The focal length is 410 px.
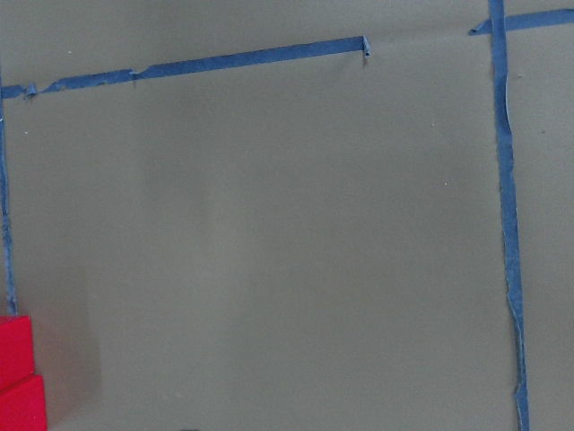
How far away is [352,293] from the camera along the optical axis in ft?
1.008

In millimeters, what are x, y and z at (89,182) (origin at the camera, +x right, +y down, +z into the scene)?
(-163, -26, 339)

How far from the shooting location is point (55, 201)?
0.345m

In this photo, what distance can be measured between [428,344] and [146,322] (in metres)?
0.218

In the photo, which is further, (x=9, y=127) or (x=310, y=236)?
(x=9, y=127)

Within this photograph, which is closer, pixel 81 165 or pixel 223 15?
pixel 223 15

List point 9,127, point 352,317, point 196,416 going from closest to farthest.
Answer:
point 352,317 → point 196,416 → point 9,127

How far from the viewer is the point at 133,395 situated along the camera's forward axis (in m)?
0.337

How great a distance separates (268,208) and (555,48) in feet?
0.748

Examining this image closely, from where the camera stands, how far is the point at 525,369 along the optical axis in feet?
0.947

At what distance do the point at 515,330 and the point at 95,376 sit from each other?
0.327 m

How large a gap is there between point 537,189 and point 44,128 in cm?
38.3

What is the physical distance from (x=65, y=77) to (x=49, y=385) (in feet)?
0.846

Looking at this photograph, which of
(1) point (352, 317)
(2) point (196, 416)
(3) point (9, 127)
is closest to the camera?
(1) point (352, 317)

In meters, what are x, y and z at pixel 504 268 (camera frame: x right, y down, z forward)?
(0.151, 0.038, 0.290)

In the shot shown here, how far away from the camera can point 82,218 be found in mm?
341

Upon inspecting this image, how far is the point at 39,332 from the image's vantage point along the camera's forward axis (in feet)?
1.147

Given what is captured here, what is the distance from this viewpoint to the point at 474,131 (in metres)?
0.291

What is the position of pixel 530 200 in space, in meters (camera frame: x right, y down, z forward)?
(0.167, -0.009, 0.286)

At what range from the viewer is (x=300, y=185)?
1.023 feet

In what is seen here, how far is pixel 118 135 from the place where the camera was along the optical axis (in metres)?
0.335

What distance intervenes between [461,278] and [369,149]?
4.44 inches

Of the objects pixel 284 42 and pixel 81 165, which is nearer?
pixel 284 42
